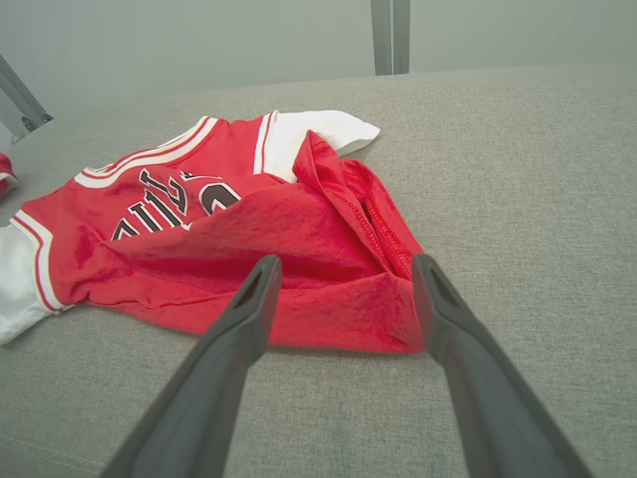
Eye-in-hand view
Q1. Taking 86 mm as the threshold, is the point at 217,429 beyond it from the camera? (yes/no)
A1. No

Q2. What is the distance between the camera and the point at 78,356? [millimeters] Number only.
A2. 249

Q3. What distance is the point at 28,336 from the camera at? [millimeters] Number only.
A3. 269

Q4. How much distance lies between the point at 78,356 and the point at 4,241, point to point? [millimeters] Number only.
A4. 148

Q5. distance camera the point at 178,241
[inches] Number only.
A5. 8.3

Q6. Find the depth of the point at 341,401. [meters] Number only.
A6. 0.194

